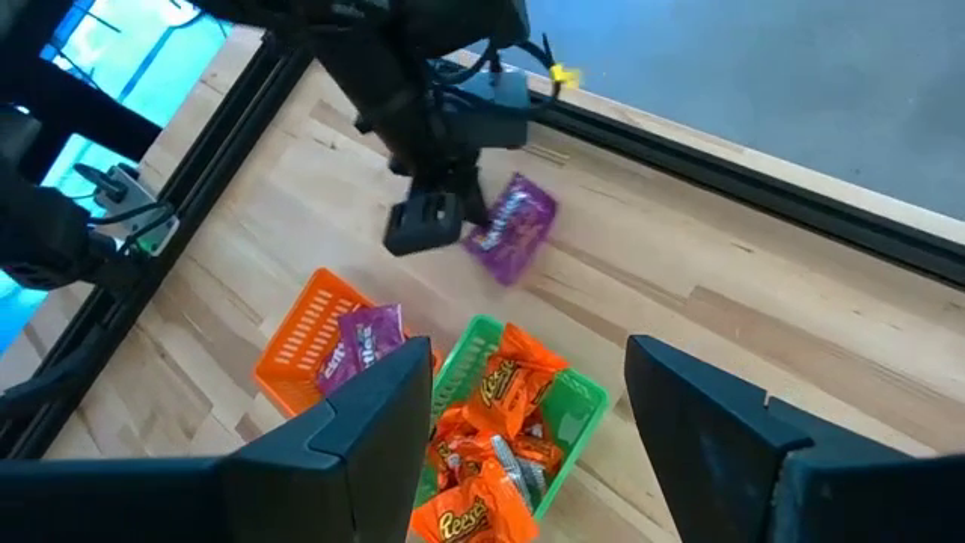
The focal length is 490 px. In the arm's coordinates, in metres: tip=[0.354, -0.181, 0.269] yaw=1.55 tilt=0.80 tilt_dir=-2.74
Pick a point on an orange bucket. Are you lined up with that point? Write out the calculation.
Orange bucket: at (303, 341)
Where the gripper would land if lowered straight down: (658, 423)
Gap right in the image ~ -0.296 m
Gap up in the image ~ 0.073 m
Image right, in the arm's axes = (cos(yaw), sin(yaw)) = (cos(1.55), sin(1.55)) = (0.021, 1.000)
Image up, in the arm's axes = (-sin(yaw), cos(yaw)) = (-1.000, 0.021)
Move = gap right * image right + gap up * image up = -0.296 * (0.021, 1.000) + 0.073 * (-1.000, 0.021) = (-0.079, -0.294) m
Goal = tip + move = (0.354, -0.181) + (-0.079, -0.294) = (0.275, -0.475) m
Length of the move = sqrt((-0.079)**2 + (-0.294)**2) = 0.304 m
Lined up (within 0.02 m)? 0.304 >= 0.02, so no
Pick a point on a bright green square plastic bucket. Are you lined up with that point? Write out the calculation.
Bright green square plastic bucket: at (575, 408)
Where the gripper would land if lowered straight down: (658, 423)
Gap right in the image ~ -0.057 m
Gap up in the image ~ 0.012 m
Image right, in the arm's axes = (cos(yaw), sin(yaw)) = (cos(1.55), sin(1.55)) = (0.021, 1.000)
Image up, in the arm's axes = (-sin(yaw), cos(yaw)) = (-1.000, 0.021)
Move = gap right * image right + gap up * image up = -0.057 * (0.021, 1.000) + 0.012 * (-1.000, 0.021) = (-0.013, -0.057) m
Goal = tip + move = (0.354, -0.181) + (-0.013, -0.057) = (0.341, -0.238) m
Length of the move = sqrt((-0.013)**2 + (-0.057)**2) = 0.058 m
Lined up (within 0.02 m)? 0.058 >= 0.02, so no
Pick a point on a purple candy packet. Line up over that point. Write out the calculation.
Purple candy packet: at (504, 243)
Where the gripper would land if lowered straight down: (658, 423)
Gap right in the image ~ -0.108 m
Gap up in the image ~ 0.147 m
Image right, in the arm's axes = (cos(yaw), sin(yaw)) = (cos(1.55), sin(1.55)) = (0.021, 1.000)
Image up, in the arm's axes = (-sin(yaw), cos(yaw)) = (-1.000, 0.021)
Move = gap right * image right + gap up * image up = -0.108 * (0.021, 1.000) + 0.147 * (-1.000, 0.021) = (-0.149, -0.105) m
Goal = tip + move = (0.354, -0.181) + (-0.149, -0.105) = (0.205, -0.286) m
Length of the move = sqrt((-0.149)**2 + (-0.105)**2) = 0.182 m
Lined up to begin with (within 0.02 m)? 0.182 >= 0.02, so no
